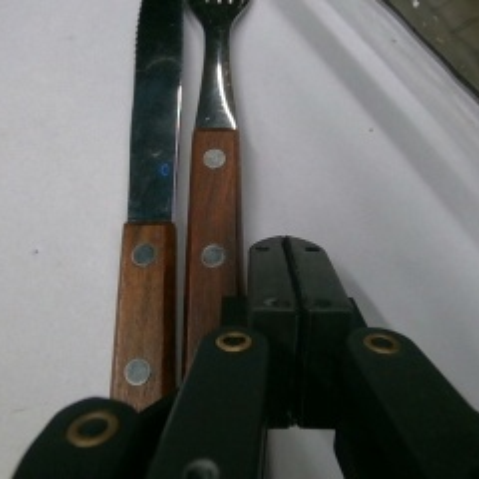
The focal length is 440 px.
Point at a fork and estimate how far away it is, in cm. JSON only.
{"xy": [214, 224], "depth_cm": 10.8}
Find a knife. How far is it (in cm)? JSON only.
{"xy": [144, 344], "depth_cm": 8.6}
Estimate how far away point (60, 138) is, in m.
0.128
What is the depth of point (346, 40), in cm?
13.6
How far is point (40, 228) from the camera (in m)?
0.119
